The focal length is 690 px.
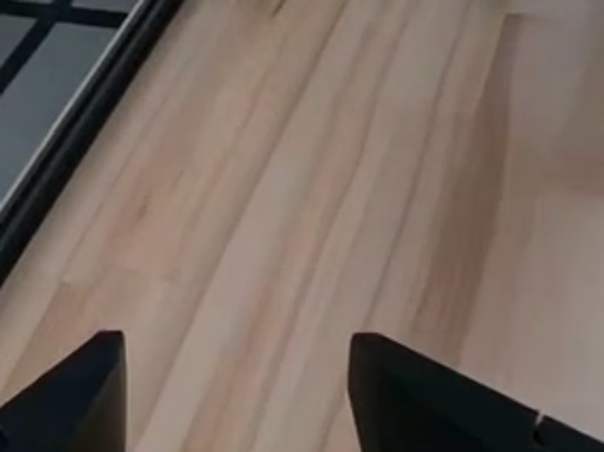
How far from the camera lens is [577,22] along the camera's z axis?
51.3 cm

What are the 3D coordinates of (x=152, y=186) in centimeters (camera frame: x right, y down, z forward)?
(-10.1, -2.7, 45.8)

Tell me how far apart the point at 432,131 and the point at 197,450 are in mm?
251

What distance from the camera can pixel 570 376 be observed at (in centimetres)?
36.4

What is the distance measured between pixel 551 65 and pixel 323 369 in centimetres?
26.4

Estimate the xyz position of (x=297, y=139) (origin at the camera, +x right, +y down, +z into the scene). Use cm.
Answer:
(-0.5, -5.8, 47.2)

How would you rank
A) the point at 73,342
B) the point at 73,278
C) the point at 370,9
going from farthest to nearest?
the point at 370,9 → the point at 73,278 → the point at 73,342

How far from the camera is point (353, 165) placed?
0.455 meters

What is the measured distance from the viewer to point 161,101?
0.506 metres

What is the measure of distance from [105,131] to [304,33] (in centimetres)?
16.7

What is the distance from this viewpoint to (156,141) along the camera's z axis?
1.582ft

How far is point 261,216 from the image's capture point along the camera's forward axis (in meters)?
0.436

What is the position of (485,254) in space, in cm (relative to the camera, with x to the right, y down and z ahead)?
(9.9, 1.6, 40.8)

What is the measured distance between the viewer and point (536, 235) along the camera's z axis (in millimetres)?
413

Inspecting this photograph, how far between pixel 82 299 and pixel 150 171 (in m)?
0.105

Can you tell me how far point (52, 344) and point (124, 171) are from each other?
5.32 inches

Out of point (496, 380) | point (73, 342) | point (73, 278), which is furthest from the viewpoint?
point (73, 278)

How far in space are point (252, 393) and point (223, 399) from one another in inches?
0.64

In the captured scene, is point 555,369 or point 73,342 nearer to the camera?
point 555,369

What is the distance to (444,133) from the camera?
0.464 metres

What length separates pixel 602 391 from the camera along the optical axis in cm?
35.9

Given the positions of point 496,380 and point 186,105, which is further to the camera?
point 186,105

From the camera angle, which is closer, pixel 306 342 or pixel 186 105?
pixel 306 342
